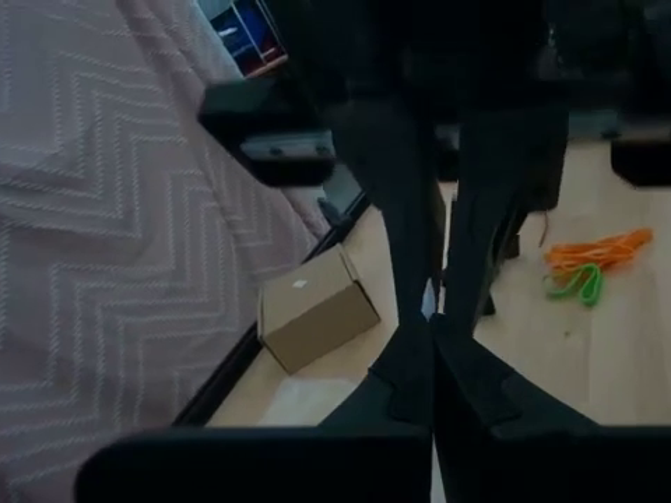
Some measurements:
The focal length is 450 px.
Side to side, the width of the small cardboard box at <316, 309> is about 4.0 inches.
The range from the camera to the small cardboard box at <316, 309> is 16.3 inches.
